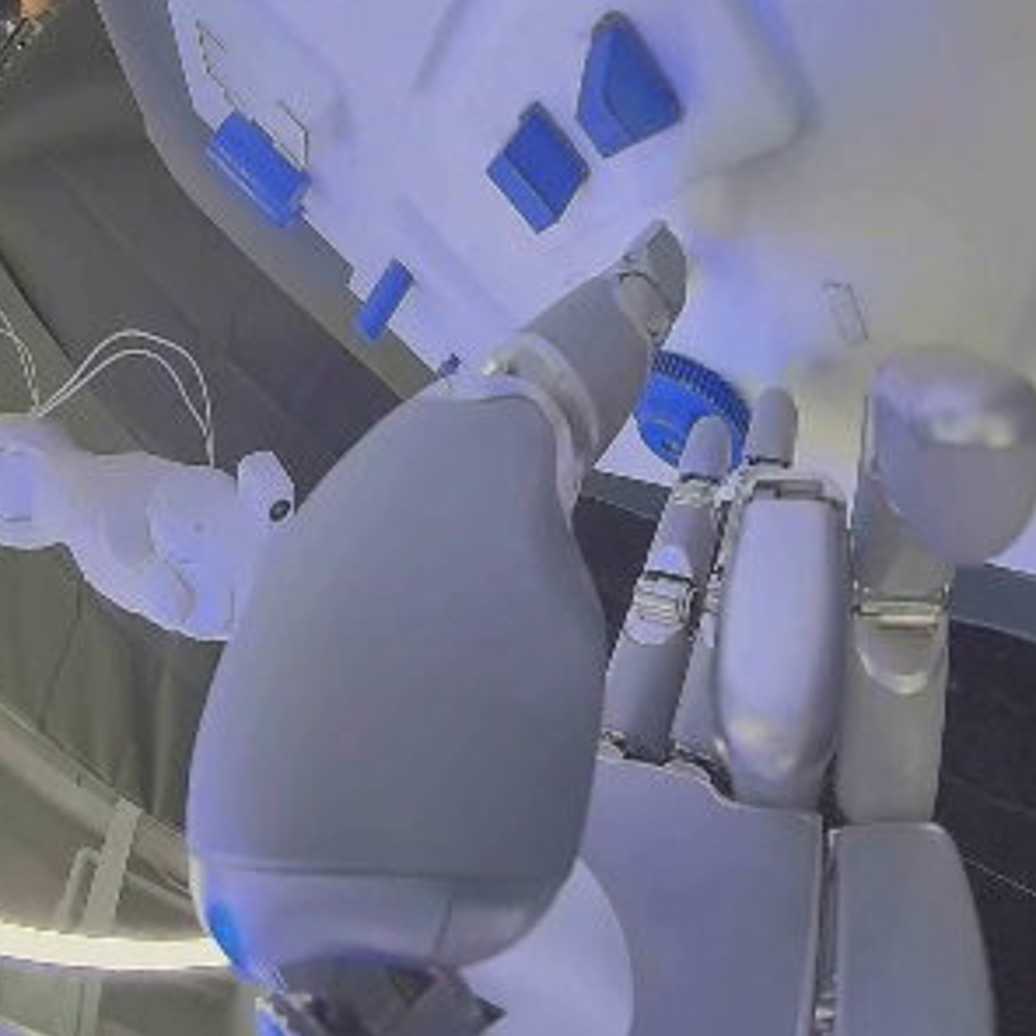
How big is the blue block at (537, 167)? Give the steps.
Actual size ≈ 2.0 cm
Opposite edges: (513, 139), (570, 206)
Size in pixels = √((570 - 513)² + (206 - 139)²) = 88 px
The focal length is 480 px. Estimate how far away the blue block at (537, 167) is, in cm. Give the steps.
Distance = focal length × actual size / size in pixels = 480 × 2.0 / 88 = 10.9 cm
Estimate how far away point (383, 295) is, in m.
0.236
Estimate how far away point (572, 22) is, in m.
0.086
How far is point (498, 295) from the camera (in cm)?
21.5
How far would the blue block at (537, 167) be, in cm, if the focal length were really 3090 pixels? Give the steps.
Distance = focal length × actual size / size in pixels = 3090 × 2.0 / 88 = 70.2 cm
